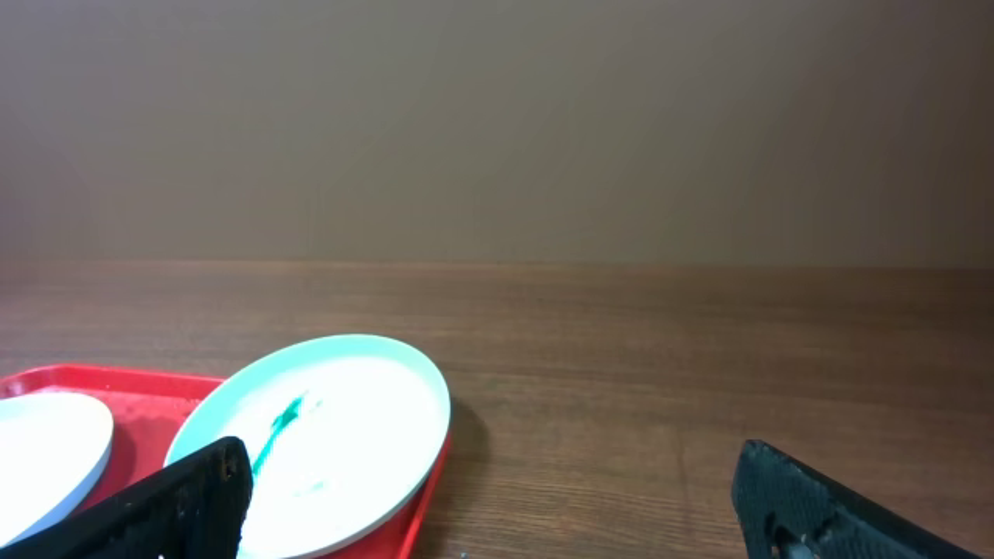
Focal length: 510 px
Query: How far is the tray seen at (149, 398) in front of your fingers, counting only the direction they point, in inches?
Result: 10.4in
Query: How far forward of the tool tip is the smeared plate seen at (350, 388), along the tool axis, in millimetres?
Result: 245mm
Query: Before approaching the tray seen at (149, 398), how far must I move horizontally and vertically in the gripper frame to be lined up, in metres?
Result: 0.288m to the left and 0.194m down
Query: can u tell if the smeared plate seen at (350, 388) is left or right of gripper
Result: Left
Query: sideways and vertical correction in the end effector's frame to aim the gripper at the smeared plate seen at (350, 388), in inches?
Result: 4.4in to the left and 6.6in down
